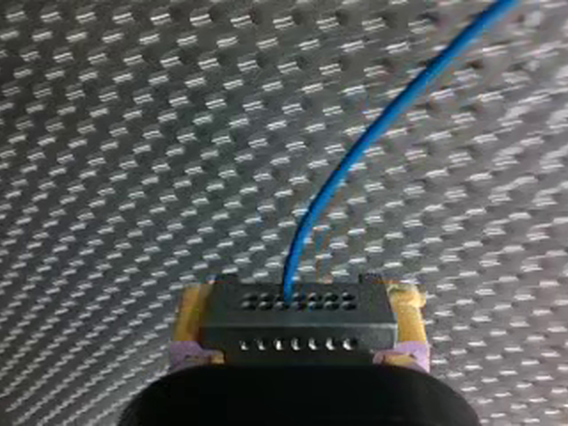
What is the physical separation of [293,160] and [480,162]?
0.092 meters

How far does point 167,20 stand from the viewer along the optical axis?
25.7 centimetres

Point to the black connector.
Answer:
(297, 320)

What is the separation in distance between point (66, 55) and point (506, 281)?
0.854ft

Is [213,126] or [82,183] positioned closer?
[213,126]

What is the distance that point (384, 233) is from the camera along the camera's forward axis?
0.952 ft

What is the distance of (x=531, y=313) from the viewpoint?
293 mm

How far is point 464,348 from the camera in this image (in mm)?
318

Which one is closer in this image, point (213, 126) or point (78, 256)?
point (213, 126)

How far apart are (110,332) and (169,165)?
0.162 meters

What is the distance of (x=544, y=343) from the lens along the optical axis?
30.1 cm

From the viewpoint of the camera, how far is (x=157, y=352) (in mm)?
395

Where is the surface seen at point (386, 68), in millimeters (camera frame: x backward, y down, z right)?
(-243, -65, 46)

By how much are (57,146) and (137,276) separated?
0.317ft

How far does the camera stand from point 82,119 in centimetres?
30.0

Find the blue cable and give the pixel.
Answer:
(375, 125)

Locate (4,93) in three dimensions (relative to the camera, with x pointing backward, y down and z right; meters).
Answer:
(-0.304, -0.067, -0.156)

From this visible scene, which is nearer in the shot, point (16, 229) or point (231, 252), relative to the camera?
point (231, 252)

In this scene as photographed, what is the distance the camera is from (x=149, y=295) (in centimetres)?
36.4
